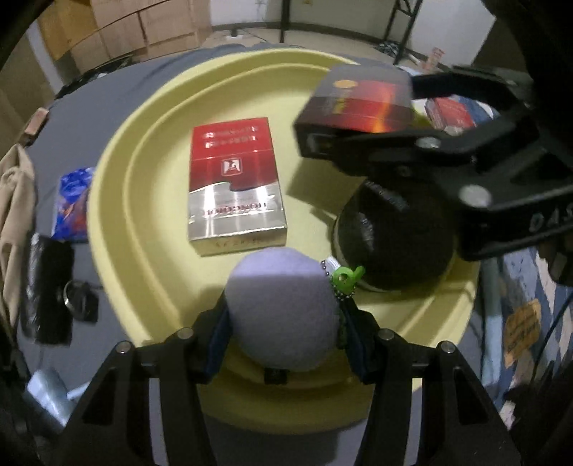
distance from camera to the green keychain tag at [345, 278]?
=> 4.0 inches, roughly.
How far does the pale purple ball at [282, 315] sit from the green keychain tag at [345, 278]?
=> I'd say 1.4 inches.
what depth is pixel [263, 240] at
=> I'd say 4.9 inches.
